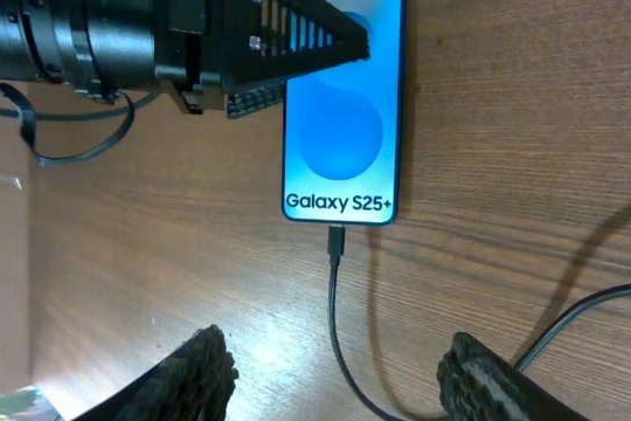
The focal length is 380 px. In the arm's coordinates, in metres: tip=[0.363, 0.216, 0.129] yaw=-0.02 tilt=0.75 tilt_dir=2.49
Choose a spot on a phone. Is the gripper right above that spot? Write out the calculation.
Phone: pixel (341, 109)
Where the gripper would land: (493, 271)
Offset right in the picture ~ -0.090 m
Offset up in the picture ~ 0.097 m
Picture right, in the arm's axes = (cos(yaw), sin(yaw)) = (cos(-0.02), sin(-0.02)) = (1.000, -0.020)
Picture up, in the arm's axes = (-sin(yaw), cos(yaw)) = (0.020, 1.000)
Move = offset right * picture right + offset up * picture up = -0.090 * (1.000, -0.020) + 0.097 * (0.020, 1.000) = (-0.088, 0.099) m
Target = tip + move = (0.363, 0.216) + (-0.088, 0.099) = (0.275, 0.315) m
Distance to move = sqrt((-0.088)**2 + 0.099**2) = 0.132 m
Lined up (within 0.02 m)? 0.132 >= 0.02, so no
